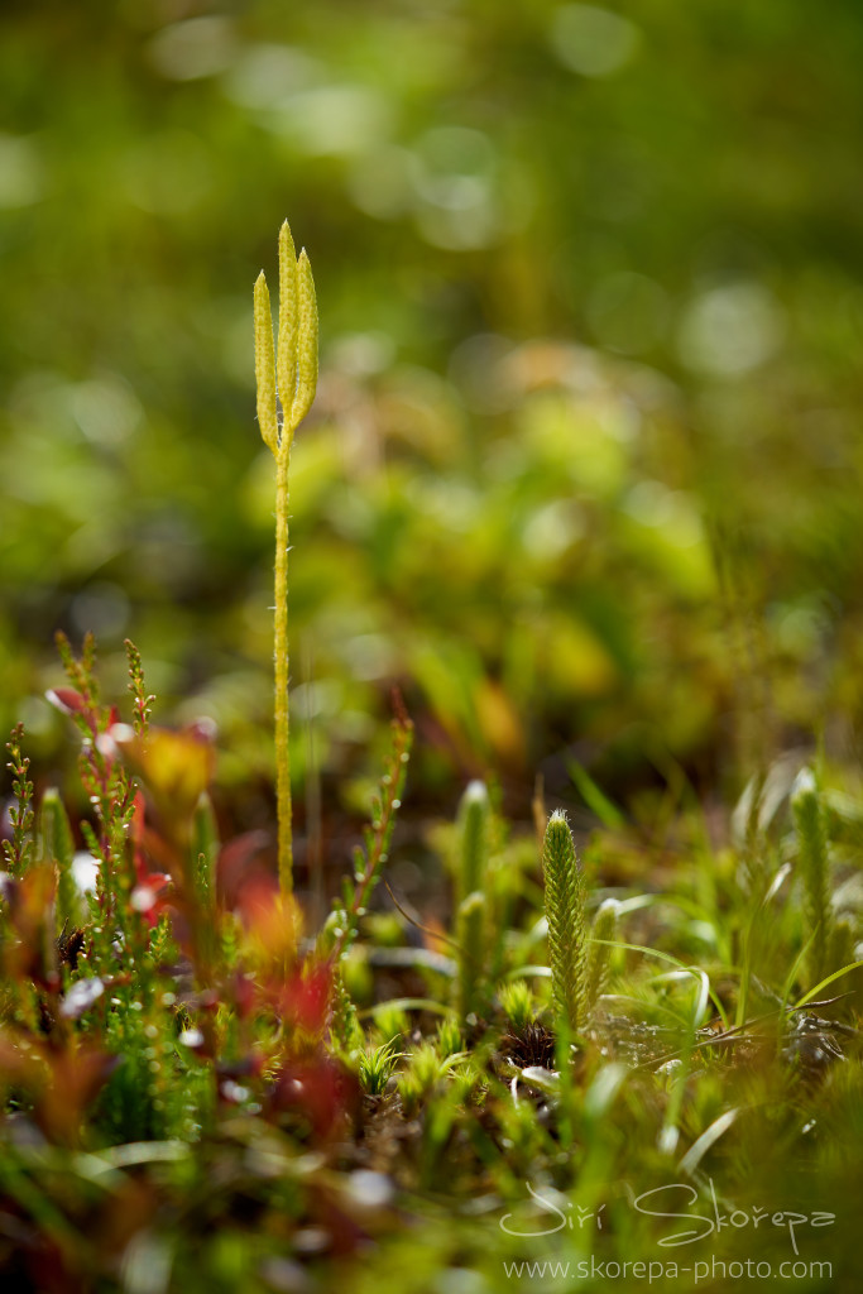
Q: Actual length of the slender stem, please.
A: approximately 81 millimeters
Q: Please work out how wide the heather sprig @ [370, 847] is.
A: approximately 5 millimeters
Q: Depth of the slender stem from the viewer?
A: approximately 256 millimeters
